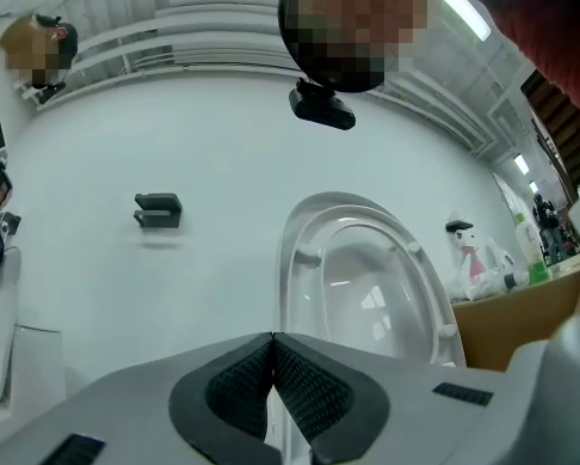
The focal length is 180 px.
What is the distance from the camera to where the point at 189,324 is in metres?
0.52

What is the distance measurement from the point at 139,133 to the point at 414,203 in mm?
1875

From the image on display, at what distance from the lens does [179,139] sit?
88.9 centimetres

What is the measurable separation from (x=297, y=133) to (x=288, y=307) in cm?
114.1

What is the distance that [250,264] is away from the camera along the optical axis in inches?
26.43

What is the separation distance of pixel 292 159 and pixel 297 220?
0.65 metres

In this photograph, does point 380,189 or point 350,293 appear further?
point 380,189

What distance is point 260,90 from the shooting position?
4.367 ft

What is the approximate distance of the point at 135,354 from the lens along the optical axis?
1.366 feet

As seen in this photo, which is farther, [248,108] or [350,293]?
[248,108]

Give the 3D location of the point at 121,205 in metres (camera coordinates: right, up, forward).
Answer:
(-0.788, 0.146, 0.636)

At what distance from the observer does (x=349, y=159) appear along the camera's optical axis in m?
1.12

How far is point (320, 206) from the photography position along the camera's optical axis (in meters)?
0.51

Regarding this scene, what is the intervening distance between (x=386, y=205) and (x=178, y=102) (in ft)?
5.35

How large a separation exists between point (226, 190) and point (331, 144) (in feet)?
2.56

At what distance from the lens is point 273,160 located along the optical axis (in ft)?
3.12

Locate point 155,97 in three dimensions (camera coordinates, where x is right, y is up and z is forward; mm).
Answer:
(-1065, 1153, 1061)

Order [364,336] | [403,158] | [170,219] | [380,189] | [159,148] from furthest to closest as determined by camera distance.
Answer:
[403,158]
[380,189]
[159,148]
[170,219]
[364,336]

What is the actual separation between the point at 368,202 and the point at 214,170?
0.72 metres

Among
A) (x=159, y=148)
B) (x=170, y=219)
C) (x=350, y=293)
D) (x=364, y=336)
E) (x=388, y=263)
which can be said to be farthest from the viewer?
(x=159, y=148)

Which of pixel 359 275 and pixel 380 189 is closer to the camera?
pixel 359 275

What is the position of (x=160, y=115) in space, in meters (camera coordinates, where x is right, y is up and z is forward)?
(-0.881, 0.851, 0.962)

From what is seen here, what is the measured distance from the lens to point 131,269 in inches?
21.27
